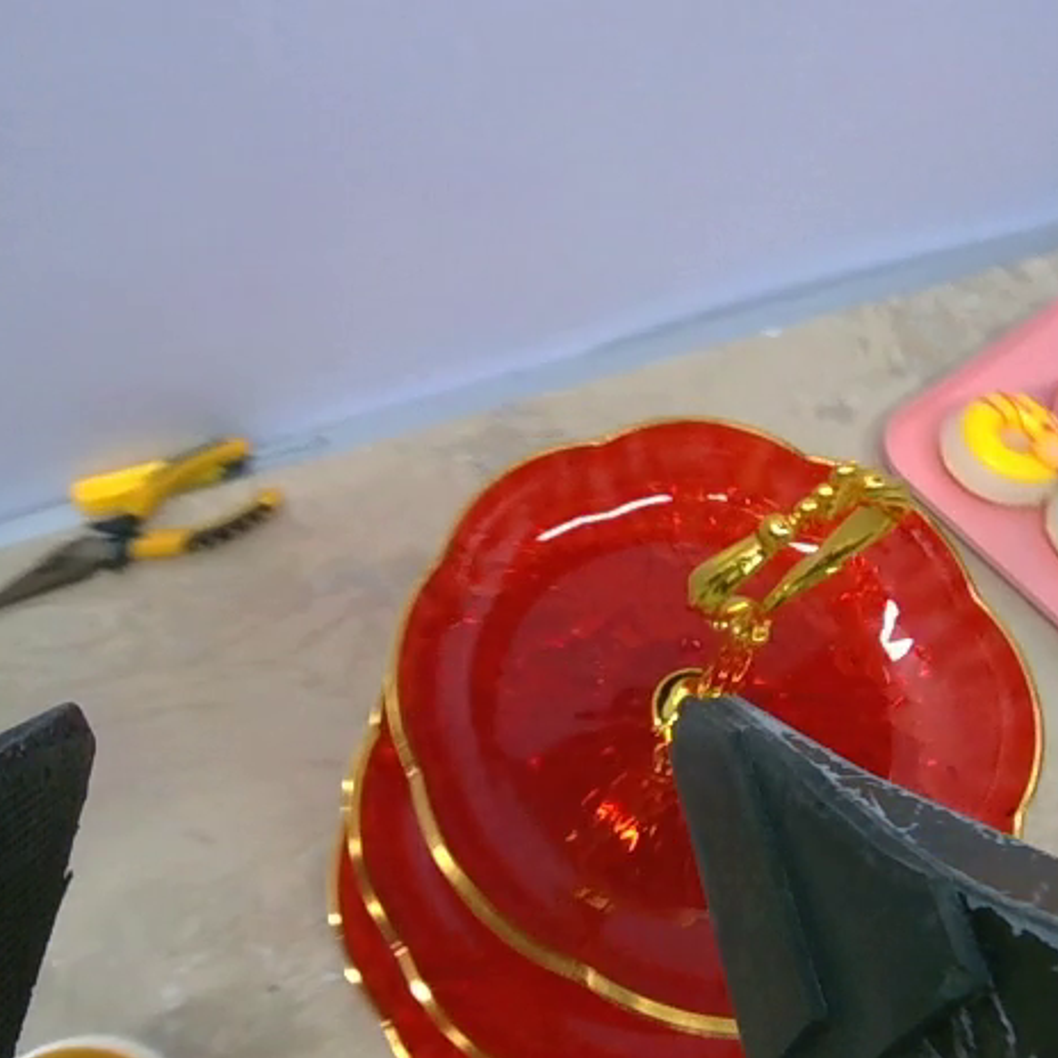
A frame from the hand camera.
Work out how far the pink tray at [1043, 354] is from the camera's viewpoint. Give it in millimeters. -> roughly 613 mm
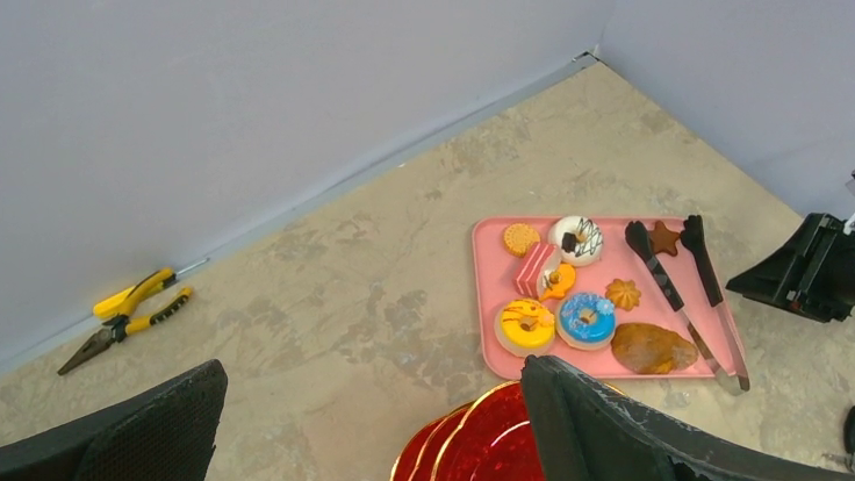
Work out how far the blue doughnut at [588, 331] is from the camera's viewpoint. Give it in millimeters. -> roughly 581 mm
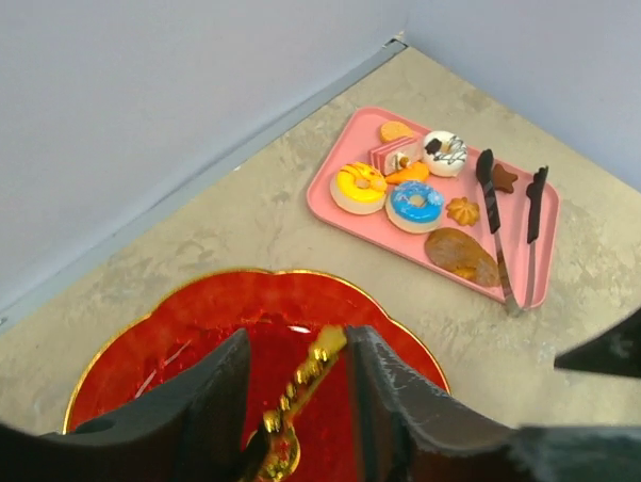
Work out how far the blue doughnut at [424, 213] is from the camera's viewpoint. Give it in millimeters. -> roughly 537 mm
